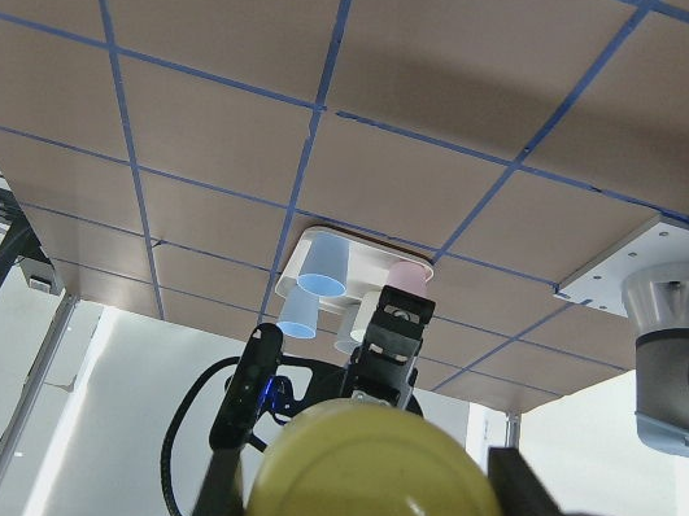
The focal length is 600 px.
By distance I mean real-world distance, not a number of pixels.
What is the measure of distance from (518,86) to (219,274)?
2.430 ft

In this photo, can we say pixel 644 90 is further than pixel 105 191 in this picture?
No

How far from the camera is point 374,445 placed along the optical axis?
0.140m

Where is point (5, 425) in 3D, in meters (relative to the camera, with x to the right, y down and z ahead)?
(-0.784, 0.389, 1.361)

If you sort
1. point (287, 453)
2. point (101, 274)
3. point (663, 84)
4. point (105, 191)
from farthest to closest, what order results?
point (101, 274), point (105, 191), point (663, 84), point (287, 453)

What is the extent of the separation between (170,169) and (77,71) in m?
0.194

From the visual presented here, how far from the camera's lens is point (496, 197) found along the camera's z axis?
78.2 centimetres

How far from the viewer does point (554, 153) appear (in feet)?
2.258

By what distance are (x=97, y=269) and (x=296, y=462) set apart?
1.261m

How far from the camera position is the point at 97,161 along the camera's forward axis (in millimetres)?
889

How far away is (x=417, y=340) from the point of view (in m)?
0.323

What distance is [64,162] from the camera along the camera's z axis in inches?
35.92

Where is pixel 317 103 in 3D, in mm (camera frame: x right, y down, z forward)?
(-31, -176, 686)

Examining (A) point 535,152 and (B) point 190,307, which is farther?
(B) point 190,307

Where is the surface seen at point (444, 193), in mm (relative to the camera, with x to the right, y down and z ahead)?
(131, -84, 798)

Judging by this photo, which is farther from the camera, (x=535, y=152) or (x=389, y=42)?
(x=535, y=152)

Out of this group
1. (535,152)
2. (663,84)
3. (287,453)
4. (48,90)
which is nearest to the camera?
(287,453)

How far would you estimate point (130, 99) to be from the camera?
742 millimetres

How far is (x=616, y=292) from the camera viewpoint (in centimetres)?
92.2

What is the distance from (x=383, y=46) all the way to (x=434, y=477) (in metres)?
0.528

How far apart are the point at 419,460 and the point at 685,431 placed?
0.733 metres

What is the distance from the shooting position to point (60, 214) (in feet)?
3.552

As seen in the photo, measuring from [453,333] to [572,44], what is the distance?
0.746m
